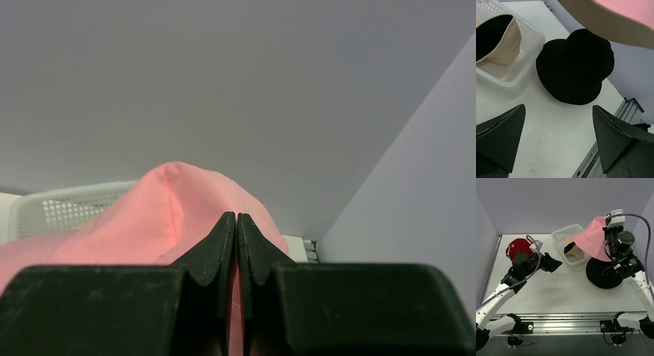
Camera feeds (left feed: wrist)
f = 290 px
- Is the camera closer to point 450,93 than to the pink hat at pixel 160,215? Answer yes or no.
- No.
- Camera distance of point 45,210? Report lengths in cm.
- 58.3cm.
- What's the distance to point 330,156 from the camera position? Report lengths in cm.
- 63.7cm.
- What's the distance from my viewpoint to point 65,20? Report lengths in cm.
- 44.5cm.
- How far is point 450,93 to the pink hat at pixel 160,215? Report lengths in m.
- 0.544m.
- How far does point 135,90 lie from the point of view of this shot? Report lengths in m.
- 0.524m.
